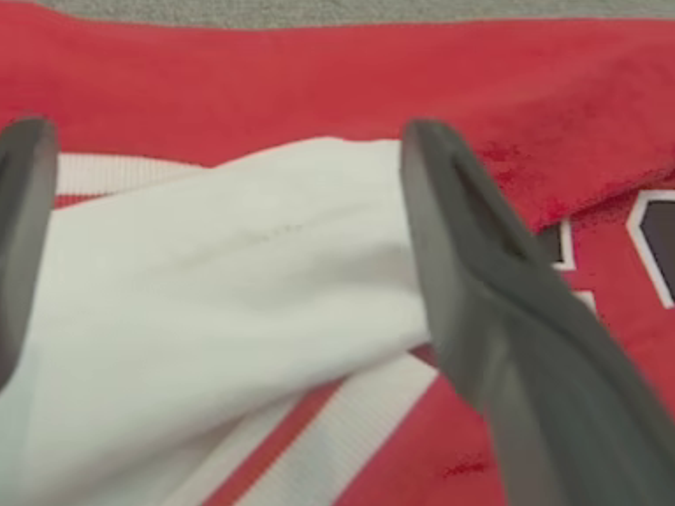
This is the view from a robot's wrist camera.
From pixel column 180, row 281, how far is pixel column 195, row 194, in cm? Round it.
2 centimetres

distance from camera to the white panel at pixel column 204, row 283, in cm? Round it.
14 centimetres

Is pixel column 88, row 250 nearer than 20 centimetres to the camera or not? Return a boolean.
true

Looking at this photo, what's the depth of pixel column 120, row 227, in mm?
145 millimetres

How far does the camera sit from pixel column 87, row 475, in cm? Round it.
13 centimetres

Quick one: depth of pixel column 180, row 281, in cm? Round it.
14 centimetres

